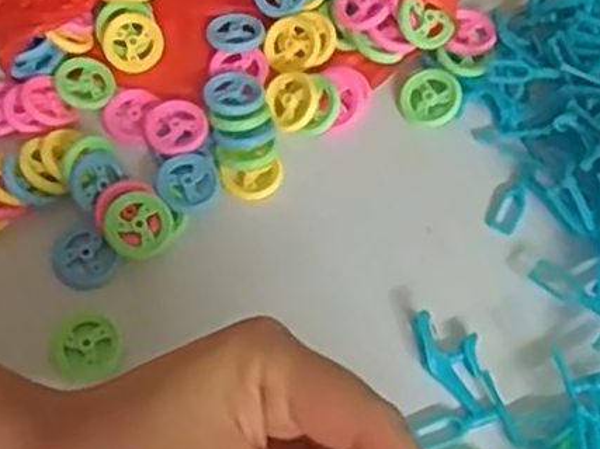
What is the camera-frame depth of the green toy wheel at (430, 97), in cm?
43.5
